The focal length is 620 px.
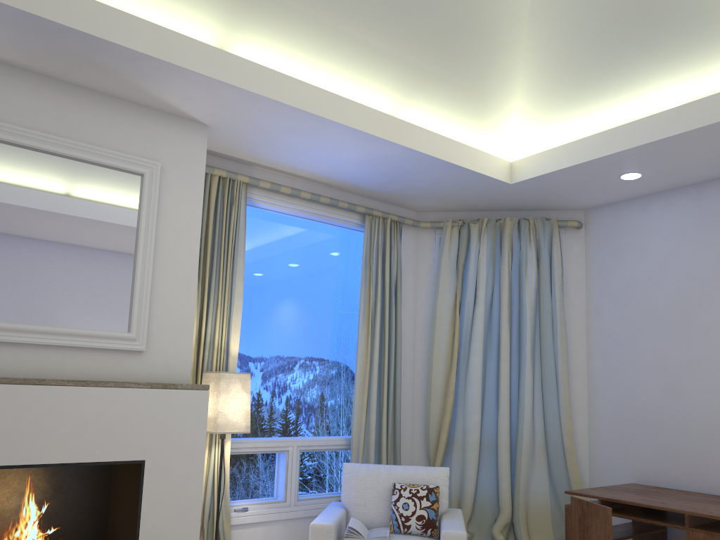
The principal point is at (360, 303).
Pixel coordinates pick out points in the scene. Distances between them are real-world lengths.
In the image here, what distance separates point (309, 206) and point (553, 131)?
161cm

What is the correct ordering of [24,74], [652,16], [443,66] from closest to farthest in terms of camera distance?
[24,74]
[652,16]
[443,66]

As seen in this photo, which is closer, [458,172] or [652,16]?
[652,16]

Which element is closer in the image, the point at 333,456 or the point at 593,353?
the point at 333,456

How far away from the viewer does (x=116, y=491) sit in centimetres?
311

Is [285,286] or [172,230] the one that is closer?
[172,230]

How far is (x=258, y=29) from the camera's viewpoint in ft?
9.67

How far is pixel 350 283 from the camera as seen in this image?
4.39m

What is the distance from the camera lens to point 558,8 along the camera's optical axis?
3.23m

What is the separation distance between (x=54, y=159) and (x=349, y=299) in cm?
213

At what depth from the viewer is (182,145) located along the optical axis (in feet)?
10.5

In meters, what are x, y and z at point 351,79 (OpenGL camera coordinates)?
(-0.05, 1.20, -3.33)

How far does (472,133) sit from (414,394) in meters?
1.88

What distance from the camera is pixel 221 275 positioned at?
3620mm

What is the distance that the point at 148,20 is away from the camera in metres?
2.64

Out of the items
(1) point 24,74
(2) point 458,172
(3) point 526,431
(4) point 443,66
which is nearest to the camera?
(1) point 24,74

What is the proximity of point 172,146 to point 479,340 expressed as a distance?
2431 mm

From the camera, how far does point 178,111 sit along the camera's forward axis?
10.4 feet

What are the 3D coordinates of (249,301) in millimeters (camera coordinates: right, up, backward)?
(-688, 14, -3893)

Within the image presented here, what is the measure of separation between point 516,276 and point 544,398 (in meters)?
0.88

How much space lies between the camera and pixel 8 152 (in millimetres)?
2705

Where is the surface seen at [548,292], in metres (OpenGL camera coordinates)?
(1.33, 0.08, -4.39)

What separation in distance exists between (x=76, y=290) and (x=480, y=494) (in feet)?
9.62
